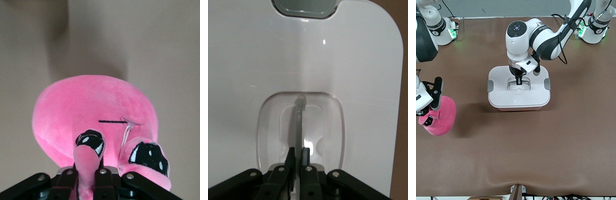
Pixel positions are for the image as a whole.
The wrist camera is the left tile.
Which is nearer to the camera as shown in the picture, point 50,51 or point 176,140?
point 50,51

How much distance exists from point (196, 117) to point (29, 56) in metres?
0.50

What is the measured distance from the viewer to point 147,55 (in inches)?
16.87

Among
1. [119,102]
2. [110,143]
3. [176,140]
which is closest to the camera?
[110,143]

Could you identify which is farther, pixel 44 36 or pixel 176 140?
pixel 176 140

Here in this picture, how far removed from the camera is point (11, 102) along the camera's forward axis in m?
0.45

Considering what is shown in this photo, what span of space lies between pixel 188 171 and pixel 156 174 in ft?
1.59

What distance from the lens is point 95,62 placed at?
43.1 centimetres

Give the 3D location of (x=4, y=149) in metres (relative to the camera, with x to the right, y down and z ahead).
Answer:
(-0.292, 0.152, 0.489)

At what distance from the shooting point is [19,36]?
414 mm

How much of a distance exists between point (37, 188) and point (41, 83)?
37.6 centimetres

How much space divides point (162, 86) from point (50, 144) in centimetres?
36.0

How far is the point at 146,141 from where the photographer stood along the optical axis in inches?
5.66

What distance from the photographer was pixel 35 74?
1.435ft

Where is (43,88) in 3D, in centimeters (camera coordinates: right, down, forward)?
(-15.6, -3.1, 44.6)

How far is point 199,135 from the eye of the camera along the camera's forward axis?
0.48m

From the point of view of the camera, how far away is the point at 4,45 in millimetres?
418
